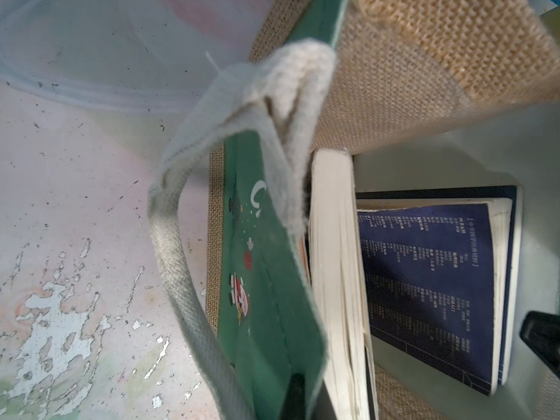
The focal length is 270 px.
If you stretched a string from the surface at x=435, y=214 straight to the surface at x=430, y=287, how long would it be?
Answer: 0.051m.
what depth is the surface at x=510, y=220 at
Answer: 0.146m.
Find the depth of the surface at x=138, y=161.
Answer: 0.255m.
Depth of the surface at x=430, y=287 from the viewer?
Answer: 0.182m.
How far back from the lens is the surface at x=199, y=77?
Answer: 0.265m.
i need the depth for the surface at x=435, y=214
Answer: 0.172m.
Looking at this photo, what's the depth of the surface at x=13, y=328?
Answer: 0.235m.
